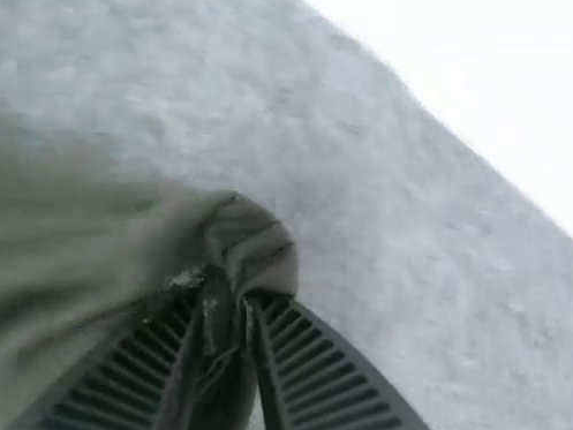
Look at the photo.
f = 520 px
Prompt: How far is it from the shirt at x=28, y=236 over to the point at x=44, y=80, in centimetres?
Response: roughly 5.5 centimetres

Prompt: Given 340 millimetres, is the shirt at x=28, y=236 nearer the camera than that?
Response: Yes

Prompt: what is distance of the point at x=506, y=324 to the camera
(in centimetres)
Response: 26.4 centimetres from the camera.

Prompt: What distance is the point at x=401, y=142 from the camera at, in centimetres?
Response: The point at x=401, y=142 sits about 24.5 centimetres away.

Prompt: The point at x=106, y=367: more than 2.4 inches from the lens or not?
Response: Yes

